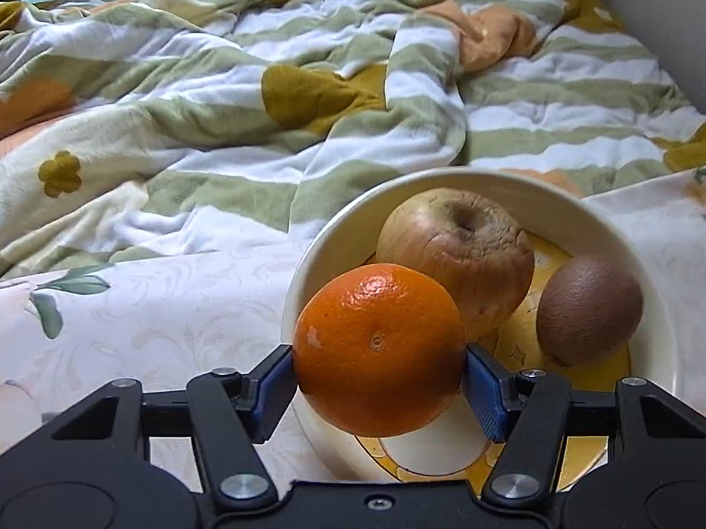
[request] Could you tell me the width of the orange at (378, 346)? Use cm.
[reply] around 4.9 centimeters
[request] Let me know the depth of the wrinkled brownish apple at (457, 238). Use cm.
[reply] around 18.6 centimeters
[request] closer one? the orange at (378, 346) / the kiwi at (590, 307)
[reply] the orange
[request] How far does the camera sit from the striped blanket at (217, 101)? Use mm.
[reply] around 555 millimeters
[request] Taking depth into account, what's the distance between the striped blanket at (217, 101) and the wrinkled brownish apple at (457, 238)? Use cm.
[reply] around 48.1 centimeters
